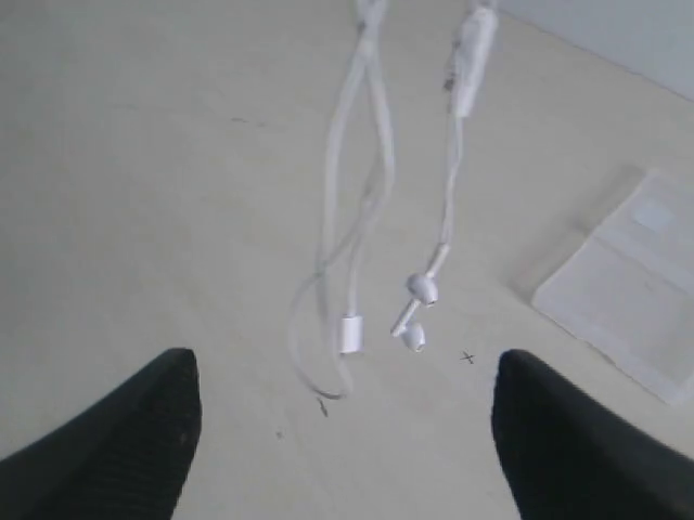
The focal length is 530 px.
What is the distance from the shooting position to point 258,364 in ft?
1.230

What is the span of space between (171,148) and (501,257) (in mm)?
320

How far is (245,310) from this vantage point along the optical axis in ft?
1.320

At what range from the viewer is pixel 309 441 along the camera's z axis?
0.342 meters

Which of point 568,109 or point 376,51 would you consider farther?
point 376,51

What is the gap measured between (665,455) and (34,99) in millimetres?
638

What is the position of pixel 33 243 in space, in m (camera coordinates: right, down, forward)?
(-0.257, 0.004, 0.444)

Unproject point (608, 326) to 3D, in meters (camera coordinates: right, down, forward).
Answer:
(0.191, 0.064, 0.391)

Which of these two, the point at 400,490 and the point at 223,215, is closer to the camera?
the point at 400,490

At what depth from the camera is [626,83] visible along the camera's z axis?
0.567 meters

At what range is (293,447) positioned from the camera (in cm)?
34.0

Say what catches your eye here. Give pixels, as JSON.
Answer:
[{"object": "clear case", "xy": [620, 289]}, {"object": "white earphone cable", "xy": [474, 65]}]

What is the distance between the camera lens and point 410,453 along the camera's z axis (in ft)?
1.108

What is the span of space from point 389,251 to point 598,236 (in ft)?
0.563

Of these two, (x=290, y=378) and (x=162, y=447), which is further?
(x=290, y=378)

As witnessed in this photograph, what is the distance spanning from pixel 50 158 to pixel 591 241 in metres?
0.489

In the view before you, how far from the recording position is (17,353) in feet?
1.254

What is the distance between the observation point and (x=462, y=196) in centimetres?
47.4
